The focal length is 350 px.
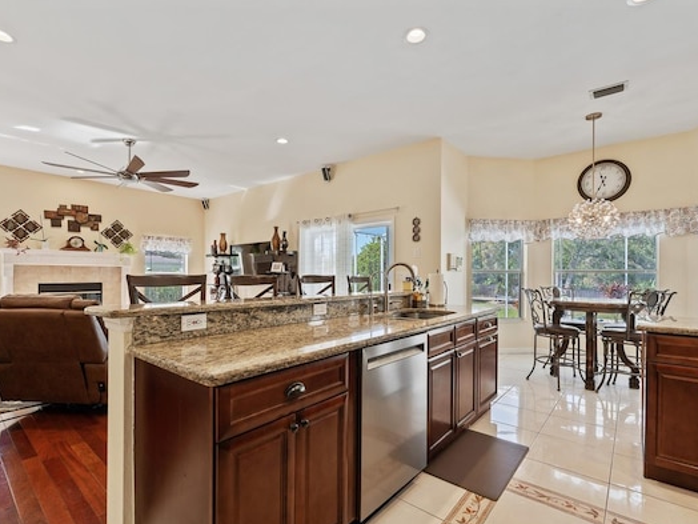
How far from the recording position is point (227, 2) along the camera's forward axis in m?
2.23

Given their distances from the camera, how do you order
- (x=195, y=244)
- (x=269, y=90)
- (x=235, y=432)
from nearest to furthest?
1. (x=235, y=432)
2. (x=269, y=90)
3. (x=195, y=244)

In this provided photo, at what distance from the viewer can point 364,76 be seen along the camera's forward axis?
3080mm

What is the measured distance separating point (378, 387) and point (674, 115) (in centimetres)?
452

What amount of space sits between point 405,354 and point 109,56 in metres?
3.14

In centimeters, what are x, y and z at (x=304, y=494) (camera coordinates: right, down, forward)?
(-18, 93, 140)

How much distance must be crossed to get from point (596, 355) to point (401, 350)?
10.1 feet

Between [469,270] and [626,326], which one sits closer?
[626,326]

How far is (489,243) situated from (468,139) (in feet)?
5.50

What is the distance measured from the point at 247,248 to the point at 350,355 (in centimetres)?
572

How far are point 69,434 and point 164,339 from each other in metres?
1.94

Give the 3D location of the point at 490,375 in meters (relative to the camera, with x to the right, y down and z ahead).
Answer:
(1.26, 1.01, 3.12)

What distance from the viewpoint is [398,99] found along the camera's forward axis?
3483mm

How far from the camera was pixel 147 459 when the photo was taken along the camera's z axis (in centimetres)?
140

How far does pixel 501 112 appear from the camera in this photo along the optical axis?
3769 mm

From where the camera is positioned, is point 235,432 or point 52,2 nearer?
point 235,432

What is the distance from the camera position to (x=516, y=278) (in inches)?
212

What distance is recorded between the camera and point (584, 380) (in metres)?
3.94

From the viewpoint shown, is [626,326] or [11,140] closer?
[626,326]

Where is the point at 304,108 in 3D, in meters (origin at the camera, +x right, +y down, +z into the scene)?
(-0.46, -1.59, 3.70)

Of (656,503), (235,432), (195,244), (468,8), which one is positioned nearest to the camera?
(235,432)

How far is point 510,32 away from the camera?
8.25 feet

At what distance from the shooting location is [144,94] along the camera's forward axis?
336 centimetres
